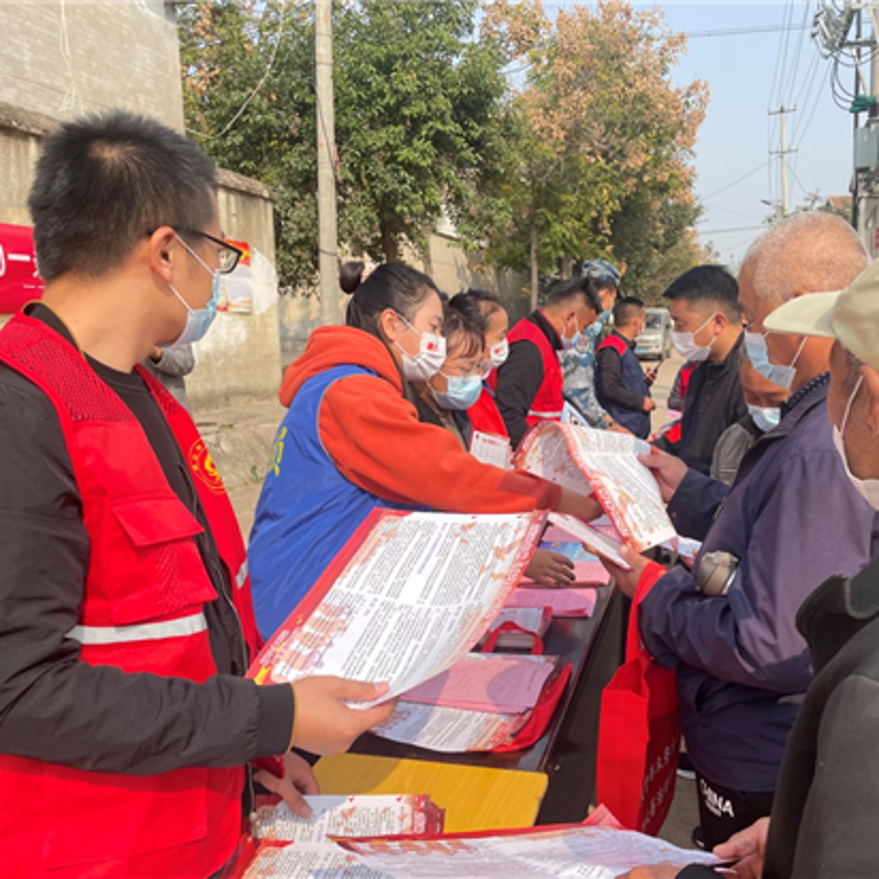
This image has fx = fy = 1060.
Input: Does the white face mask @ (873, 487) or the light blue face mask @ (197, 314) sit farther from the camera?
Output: the light blue face mask
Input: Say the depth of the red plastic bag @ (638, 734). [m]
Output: 1.269m
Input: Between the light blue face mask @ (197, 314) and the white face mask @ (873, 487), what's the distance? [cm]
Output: 71.7cm
